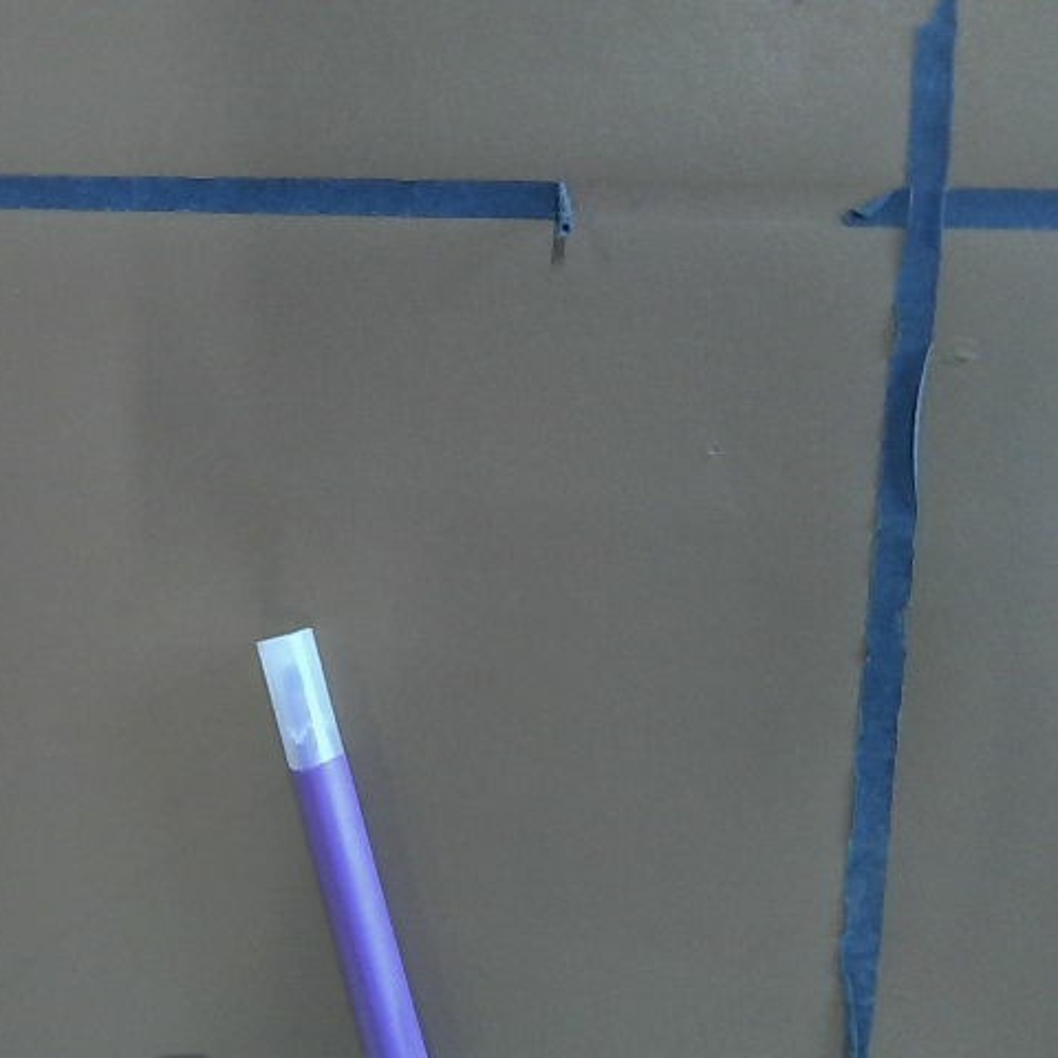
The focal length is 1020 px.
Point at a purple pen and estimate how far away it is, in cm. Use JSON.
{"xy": [340, 847], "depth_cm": 27.1}
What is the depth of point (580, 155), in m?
0.27
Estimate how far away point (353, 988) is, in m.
0.27
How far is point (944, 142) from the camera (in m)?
0.26
